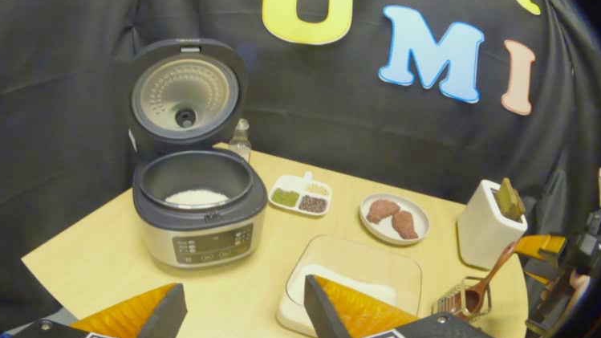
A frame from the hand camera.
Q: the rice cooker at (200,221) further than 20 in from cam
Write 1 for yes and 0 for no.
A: 0
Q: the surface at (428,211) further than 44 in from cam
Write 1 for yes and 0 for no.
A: 0
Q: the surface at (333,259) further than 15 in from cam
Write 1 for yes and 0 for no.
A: 1
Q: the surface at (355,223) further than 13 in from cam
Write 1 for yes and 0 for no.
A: 1
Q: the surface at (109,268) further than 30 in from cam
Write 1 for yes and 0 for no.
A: 0
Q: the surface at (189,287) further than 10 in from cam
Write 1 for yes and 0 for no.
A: 1
